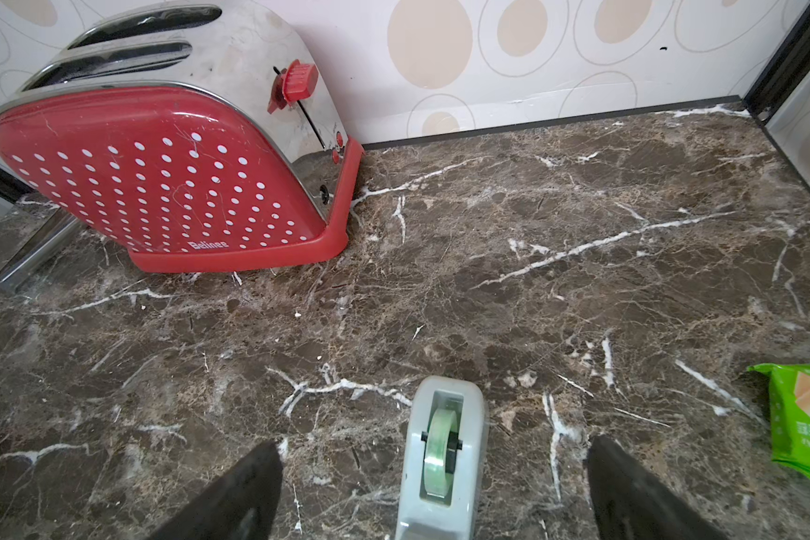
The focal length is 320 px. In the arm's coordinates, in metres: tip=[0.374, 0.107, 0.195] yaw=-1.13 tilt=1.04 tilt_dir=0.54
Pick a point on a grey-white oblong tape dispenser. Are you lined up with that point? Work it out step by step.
Grey-white oblong tape dispenser: at (441, 465)
Going straight down, the gripper lands at: (468, 477)
Gap right in the picture ~ -0.016 m
Gap up in the picture ~ 0.005 m
Picture right, in the arm's axes = (cos(yaw), sin(yaw)) = (cos(-1.13), sin(-1.13)) = (0.427, -0.904)
Picture up, in the arm's axes = (-sin(yaw), cos(yaw)) = (0.904, 0.427)
Move = gap right * picture right + gap up * picture up = -0.016 * (0.427, -0.904) + 0.005 * (0.904, 0.427) = (-0.002, 0.017) m
Target = tip + move = (0.374, 0.107) + (-0.002, 0.017) = (0.372, 0.124) m
Distance to move = sqrt((-0.002)**2 + 0.017**2) = 0.017 m
Lined up (within 0.02 m)? 0.017 < 0.02, so yes
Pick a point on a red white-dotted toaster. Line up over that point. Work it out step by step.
Red white-dotted toaster: at (170, 183)
Going straight down, the gripper lands at: (468, 477)
Gap right in the picture ~ -0.237 m
Gap up in the picture ~ 0.198 m
Picture right, in the arm's axes = (cos(yaw), sin(yaw)) = (cos(-1.13), sin(-1.13)) = (0.427, -0.904)
Picture up, in the arm's axes = (-sin(yaw), cos(yaw)) = (0.904, 0.427)
Move = gap right * picture right + gap up * picture up = -0.237 * (0.427, -0.904) + 0.198 * (0.904, 0.427) = (0.078, 0.299) m
Target = tip + move = (0.374, 0.107) + (0.078, 0.299) = (0.452, 0.406) m
Distance to move = sqrt(0.078**2 + 0.299**2) = 0.309 m
Lined up already (within 0.02 m)? 0.309 >= 0.02, so no
